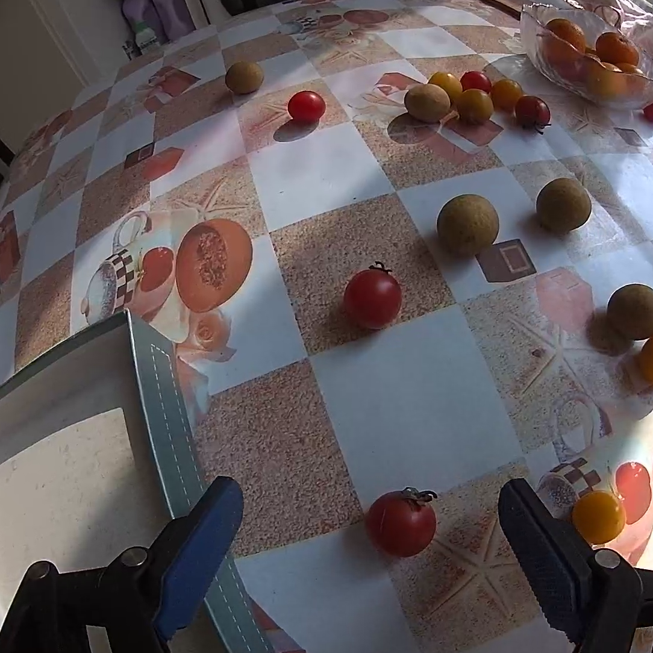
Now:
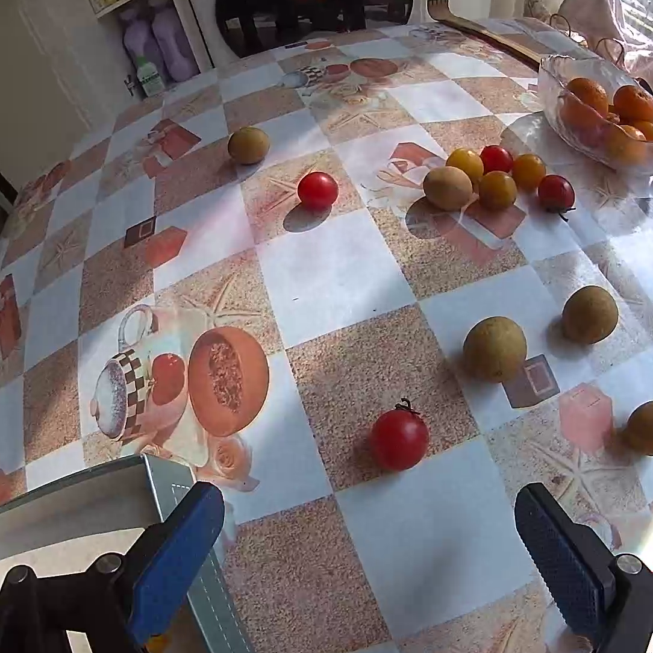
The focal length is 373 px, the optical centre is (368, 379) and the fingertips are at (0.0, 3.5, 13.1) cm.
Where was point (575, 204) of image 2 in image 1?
[551, 121]
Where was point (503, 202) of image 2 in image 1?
[479, 115]
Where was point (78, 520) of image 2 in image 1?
[61, 411]
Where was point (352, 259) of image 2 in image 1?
[336, 160]
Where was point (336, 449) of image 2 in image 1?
[312, 315]
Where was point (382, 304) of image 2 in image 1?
[361, 193]
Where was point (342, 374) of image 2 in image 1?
[321, 250]
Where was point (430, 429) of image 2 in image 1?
[406, 296]
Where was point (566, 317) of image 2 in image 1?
[540, 208]
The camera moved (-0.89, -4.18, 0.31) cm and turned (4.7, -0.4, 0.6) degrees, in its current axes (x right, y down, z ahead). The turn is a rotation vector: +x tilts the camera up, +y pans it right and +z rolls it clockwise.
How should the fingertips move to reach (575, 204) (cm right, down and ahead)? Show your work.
Match in image 1: (551, 121)
Lens distortion: too large to triangulate
Estimated depth ~ 18.3 cm
Right of the camera ~ 12.6 cm
Down from the camera ~ -10.7 cm
Offset = (right, down, depth) - fingertips = (12.6, -10.7, 18.3) - (0.0, 3.5, 13.1) = (12.6, -14.2, 5.2) cm
Between the fingers? no
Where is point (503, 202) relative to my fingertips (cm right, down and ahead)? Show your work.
Match in image 1: (479, 115)
Lens distortion: too large to triangulate
Estimated depth ~ 17.1 cm
Right of the camera ~ 7.1 cm
Down from the camera ~ -9.4 cm
Offset = (right, down, depth) - fingertips = (7.1, -9.4, 17.1) - (0.0, 3.5, 13.1) = (7.1, -12.9, 4.0) cm
Between the fingers? no
